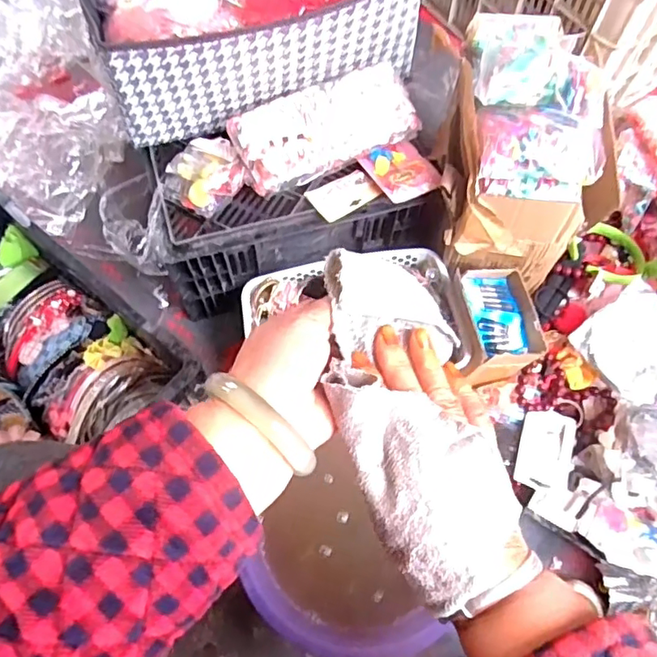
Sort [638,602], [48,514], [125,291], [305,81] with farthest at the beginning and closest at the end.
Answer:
[125,291]
[305,81]
[638,602]
[48,514]

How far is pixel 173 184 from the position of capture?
74.2 centimetres

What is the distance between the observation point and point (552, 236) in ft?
2.308

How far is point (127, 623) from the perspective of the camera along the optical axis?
0.803 ft

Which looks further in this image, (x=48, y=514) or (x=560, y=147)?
(x=560, y=147)

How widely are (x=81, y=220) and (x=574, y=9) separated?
86.7cm

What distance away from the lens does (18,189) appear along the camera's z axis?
3.047ft

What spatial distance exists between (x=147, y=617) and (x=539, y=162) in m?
0.604

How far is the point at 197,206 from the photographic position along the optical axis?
2.312 ft

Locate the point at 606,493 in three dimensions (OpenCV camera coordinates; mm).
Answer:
(365, 217, 730)

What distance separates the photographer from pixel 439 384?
1.082 ft

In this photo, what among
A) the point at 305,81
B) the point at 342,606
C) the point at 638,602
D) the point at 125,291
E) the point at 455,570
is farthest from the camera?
the point at 342,606

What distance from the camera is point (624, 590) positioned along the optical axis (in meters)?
0.626

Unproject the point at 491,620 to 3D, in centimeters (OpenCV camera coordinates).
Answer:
(8.2, 14.7, 28.0)

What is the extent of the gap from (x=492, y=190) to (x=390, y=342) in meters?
0.423

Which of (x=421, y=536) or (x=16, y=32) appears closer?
(x=421, y=536)

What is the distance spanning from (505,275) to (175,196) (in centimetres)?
46.5

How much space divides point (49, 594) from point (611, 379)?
767 mm

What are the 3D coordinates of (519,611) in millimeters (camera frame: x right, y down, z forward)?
(95, 141, 277)

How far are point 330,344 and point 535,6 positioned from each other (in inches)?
36.30

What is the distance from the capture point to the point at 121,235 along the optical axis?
0.840 m

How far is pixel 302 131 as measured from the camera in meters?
0.686

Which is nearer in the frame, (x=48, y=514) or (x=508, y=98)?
(x=48, y=514)
